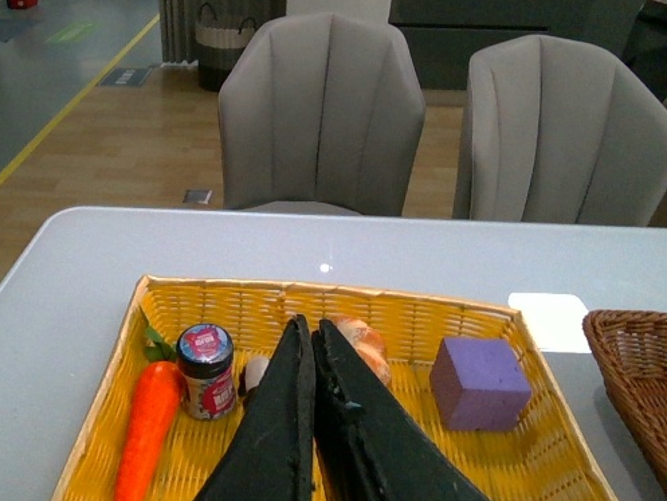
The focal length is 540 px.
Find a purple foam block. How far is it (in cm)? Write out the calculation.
Position in the image: (481, 387)
Opposite edges: (431, 382), (529, 385)
Span in the image = sqrt((529 - 431)**2 + (385 - 382)**2) = 98 px
Real span ~ 8.4 cm
Depth = focal length * real span / span in the image = 540 * 8.4 / 98 = 46.3 cm
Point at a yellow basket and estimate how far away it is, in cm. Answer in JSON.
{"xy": [537, 470], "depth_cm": 42.8}
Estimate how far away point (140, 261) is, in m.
0.716
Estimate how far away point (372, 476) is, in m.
0.063
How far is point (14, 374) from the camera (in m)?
0.542
